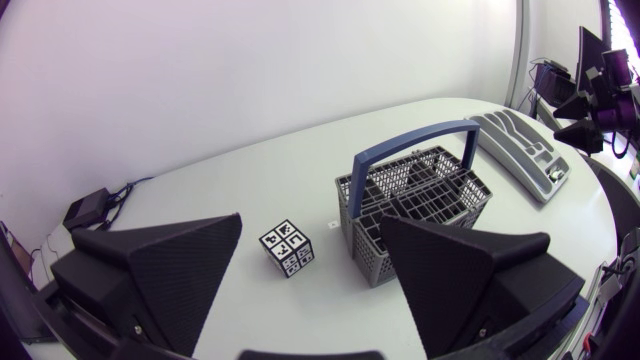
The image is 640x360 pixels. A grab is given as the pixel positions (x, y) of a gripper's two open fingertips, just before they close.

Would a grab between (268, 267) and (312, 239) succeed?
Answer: Yes

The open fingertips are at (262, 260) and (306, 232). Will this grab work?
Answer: Yes

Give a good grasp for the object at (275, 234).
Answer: [[264, 262], [309, 234]]

